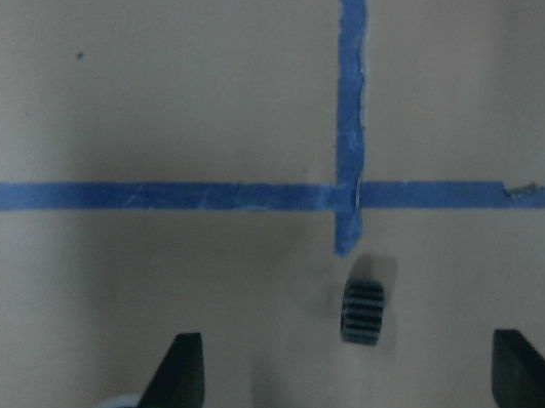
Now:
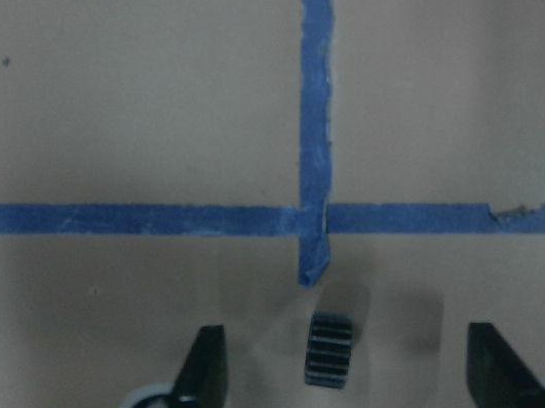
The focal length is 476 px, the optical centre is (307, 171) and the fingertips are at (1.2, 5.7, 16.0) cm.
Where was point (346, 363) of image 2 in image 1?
[379, 321]
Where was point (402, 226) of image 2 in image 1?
[426, 201]
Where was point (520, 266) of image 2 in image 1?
[531, 237]
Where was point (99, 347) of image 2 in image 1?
[158, 310]
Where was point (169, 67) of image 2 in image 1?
[223, 60]
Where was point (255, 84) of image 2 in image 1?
[298, 75]
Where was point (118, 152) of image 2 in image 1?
[178, 136]
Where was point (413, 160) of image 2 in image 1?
[435, 143]
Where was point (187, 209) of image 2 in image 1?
[237, 187]
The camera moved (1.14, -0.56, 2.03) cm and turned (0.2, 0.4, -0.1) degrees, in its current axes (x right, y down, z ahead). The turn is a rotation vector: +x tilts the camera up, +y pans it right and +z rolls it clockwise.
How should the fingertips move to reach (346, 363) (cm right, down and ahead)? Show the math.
Match in image 1: (379, 321)
Lens distortion: small
Corrected for the turn = (379, 321) rotated by (-0.2, -0.4, 0.1) degrees = (375, 323)
Parallax in y = 323 - 363 = -40 px
Pixels from centre = 323 - 171 = 152 px
Depth = (focal length × move down - pixels from centre × move ahead) / parallax = (476 × (-0.56) - 152 × 2.03) / (-40) = (-266.56 - 308.56) / (-40) = -575.12 / (-40) = 14.4 cm
Right of the camera = (x - centre x) × depth / focal length = (346 - 307) × 14.4 / 476 = 1.2 cm
Down from the camera = (y - centre y) × depth / focal length = (363 - 171) × 14.4 / 476 = 5.8 cm
From the fingertips = (right, down, depth) - fingertips = (1.2, 5.8, 14.4) - (1.2, 5.7, 16.0) = (0.0, 0.1, -1.6) cm
Would the fingertips close on that exact spot? yes
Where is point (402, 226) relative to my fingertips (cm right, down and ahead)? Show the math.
Match in image 1: (426, 201)
Lens distortion: small
Corrected for the turn = (426, 201) rotated by (-0.2, -0.4, 0.1) degrees = (422, 203)
Parallax in y = 203 - 226 = -23 px
Pixels from centre = 203 - 171 = 32 px
Depth = (focal length × move down - pixels from centre × move ahead) / parallax = (476 × (-0.56) - 32 × 2.03) / (-23) = (-266.56 - 64.96) / (-23) = -331.52 / (-23) = 14.4 cm
Right of the camera = (x - centre x) × depth / focal length = (402 - 307) × 14.4 / 476 = 2.9 cm
Down from the camera = (y - centre y) × depth / focal length = (226 - 171) × 14.4 / 476 = 1.7 cm
From the fingertips = (right, down, depth) - fingertips = (2.9, 1.7, 14.4) - (1.2, 5.7, 16.0) = (1.7, -4.0, -1.6) cm
Would the fingertips close on that exact spot? no
